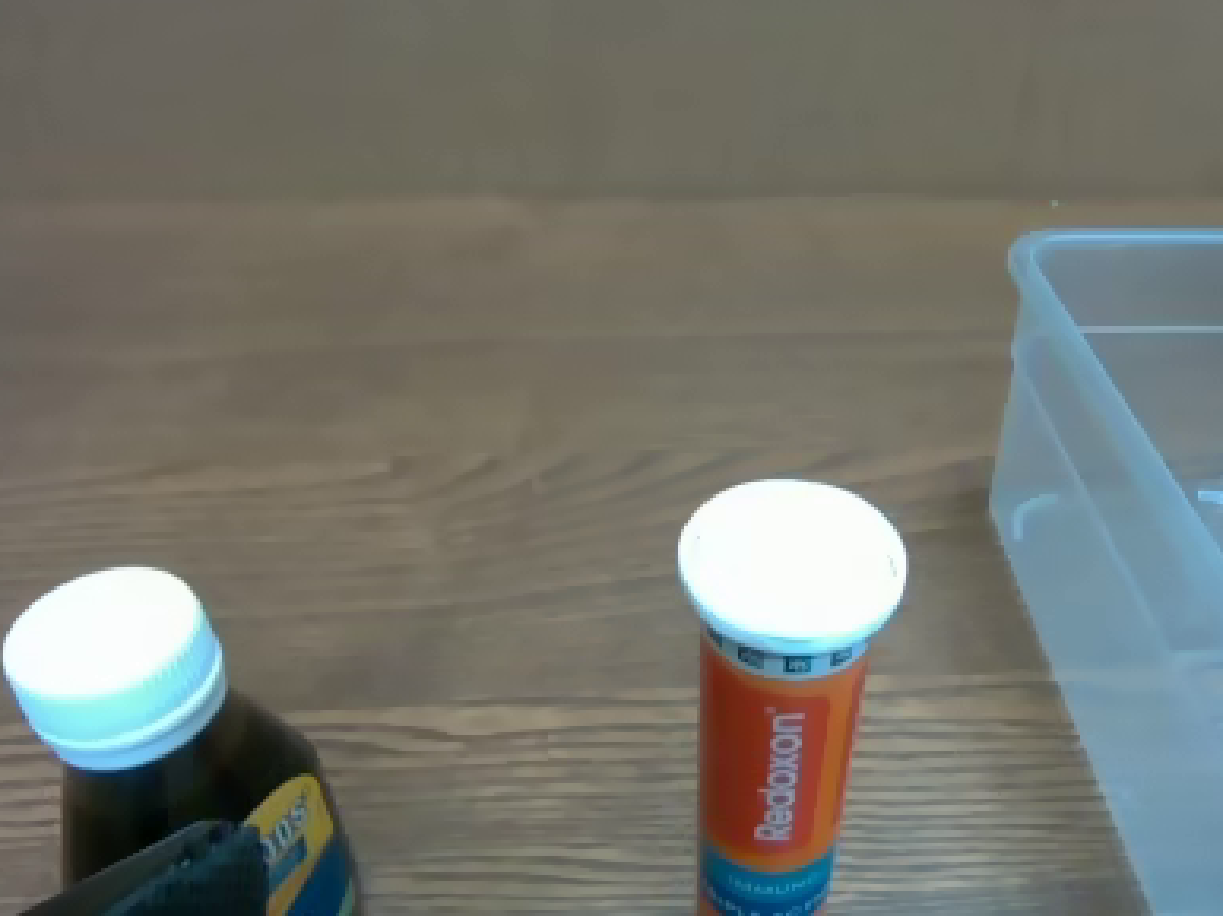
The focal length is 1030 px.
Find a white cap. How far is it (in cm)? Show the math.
Location: (112, 654)
Edges: (73, 580), (161, 756)
Span in pixels = sqrt((161 - 73)**2 + (756 - 580)**2) = 197 px
Real span ~ 3.4 cm
Distance = focal length * real span / span in pixels = 1030 * 3.4 / 197 = 17.8 cm
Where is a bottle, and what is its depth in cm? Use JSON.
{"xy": [175, 752], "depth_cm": 17.6}
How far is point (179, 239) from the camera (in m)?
0.516
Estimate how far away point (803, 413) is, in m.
0.421
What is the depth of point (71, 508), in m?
0.355
